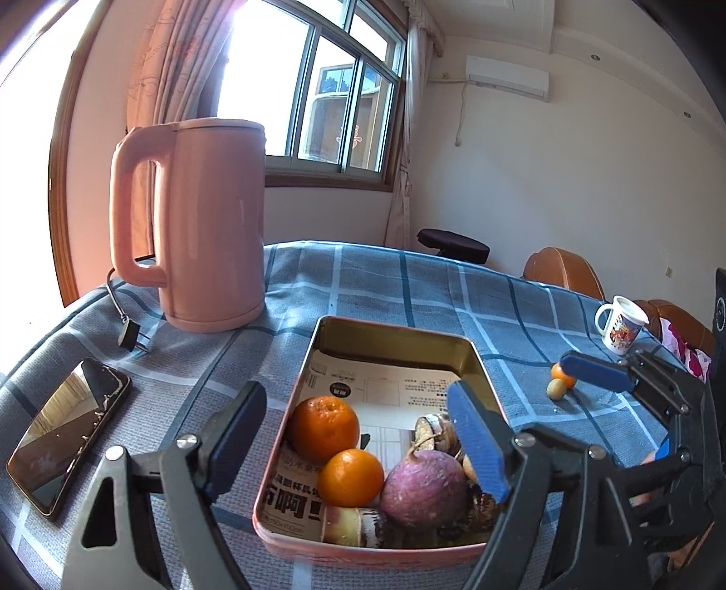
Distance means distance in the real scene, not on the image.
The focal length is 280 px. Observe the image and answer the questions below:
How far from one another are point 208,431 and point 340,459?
0.085 meters

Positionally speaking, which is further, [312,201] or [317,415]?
[312,201]

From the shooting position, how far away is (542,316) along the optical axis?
16.80 inches

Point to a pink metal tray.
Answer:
[313,363]

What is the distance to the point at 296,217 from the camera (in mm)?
1407

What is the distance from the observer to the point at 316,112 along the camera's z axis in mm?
1318

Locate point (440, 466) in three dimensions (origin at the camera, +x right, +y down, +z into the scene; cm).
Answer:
(4.5, 8.1, 12.4)

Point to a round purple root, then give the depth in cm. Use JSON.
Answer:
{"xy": [424, 488], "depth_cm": 11.4}

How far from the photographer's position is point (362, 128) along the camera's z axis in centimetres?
178.9

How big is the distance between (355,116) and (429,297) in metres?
1.723

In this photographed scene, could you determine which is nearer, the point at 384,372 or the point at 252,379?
the point at 252,379

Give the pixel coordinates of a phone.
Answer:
(68, 427)

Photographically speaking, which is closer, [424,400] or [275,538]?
[275,538]

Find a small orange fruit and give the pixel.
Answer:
(559, 372)

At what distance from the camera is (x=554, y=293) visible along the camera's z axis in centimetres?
45.1

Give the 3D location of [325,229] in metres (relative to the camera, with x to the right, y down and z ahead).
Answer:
(-0.184, -0.510, 1.690)

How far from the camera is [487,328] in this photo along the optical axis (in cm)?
37.1

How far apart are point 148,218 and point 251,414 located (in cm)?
87.0

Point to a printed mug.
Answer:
[624,325]

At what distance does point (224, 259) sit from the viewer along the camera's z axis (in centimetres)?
27.0

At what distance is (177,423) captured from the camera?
16.1cm

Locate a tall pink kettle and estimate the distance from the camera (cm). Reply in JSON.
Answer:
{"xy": [204, 218], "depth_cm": 23.9}

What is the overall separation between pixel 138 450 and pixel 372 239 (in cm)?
230.0
